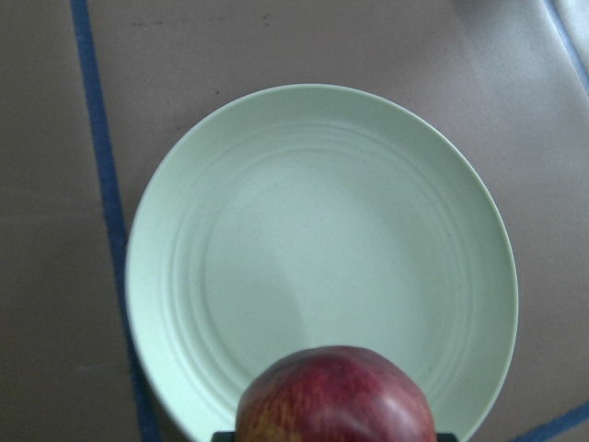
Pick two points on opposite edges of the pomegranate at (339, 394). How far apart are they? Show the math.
Physical span ≈ 5.7 cm
Edges: (243, 394), (423, 394)
Span in pixels = 423 - 243 = 180 px
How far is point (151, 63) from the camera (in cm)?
28.3
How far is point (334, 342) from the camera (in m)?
0.247
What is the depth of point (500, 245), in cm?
27.1
